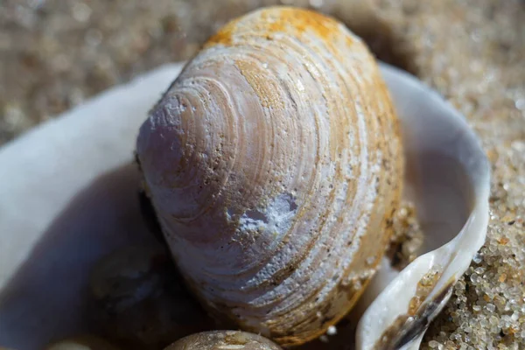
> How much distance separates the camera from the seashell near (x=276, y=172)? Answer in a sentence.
Its depth is about 4.8 cm.
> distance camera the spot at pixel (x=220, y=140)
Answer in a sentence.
Its depth is about 4.8 cm.
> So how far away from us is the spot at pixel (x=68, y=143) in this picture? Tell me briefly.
Maybe 6.2 cm.
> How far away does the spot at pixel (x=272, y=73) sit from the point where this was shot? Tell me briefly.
5.0 cm, roughly.
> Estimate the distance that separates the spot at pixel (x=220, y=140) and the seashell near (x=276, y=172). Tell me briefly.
Around 0.4 cm, point to point.
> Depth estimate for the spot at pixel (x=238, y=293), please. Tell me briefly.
About 5.1 cm.
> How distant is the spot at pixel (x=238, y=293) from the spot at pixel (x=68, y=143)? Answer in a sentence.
My estimate is 2.0 cm.
